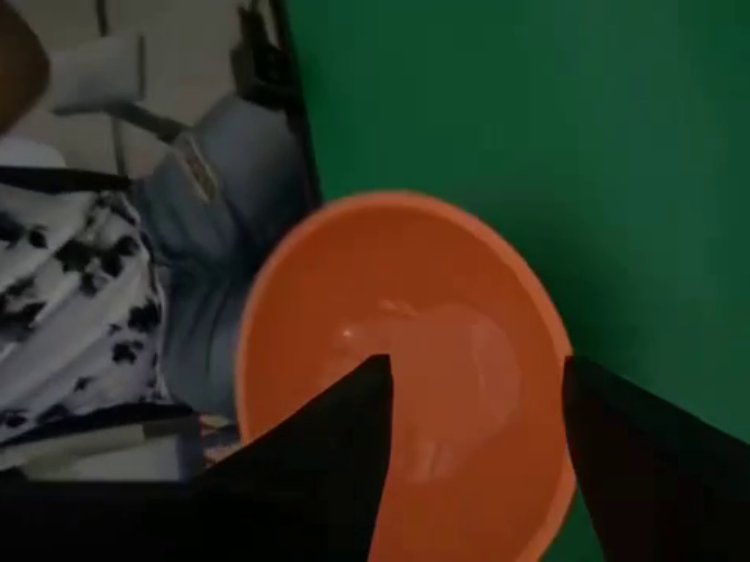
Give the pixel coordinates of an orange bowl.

[396, 327]

